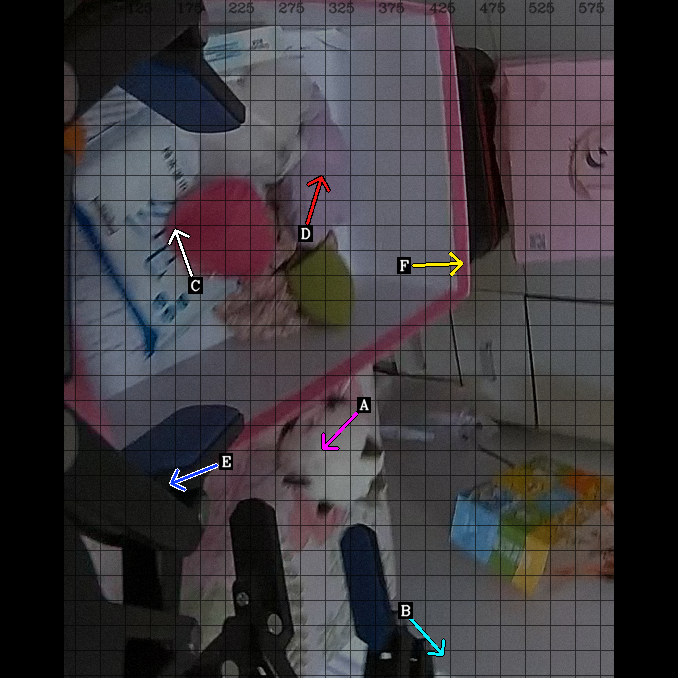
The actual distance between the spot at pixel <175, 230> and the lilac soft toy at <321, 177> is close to 4 inches.
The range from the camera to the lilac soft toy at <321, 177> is 14 inches.
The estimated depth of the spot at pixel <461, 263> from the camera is 16 inches.
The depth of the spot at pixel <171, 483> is 4 inches.
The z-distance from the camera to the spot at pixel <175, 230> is 12 inches.
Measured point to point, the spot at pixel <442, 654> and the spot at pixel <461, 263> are 27 inches apart.
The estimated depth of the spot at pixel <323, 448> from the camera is 17 inches.
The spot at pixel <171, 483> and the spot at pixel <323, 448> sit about 13 inches from each other.
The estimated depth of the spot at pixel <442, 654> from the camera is 32 inches.
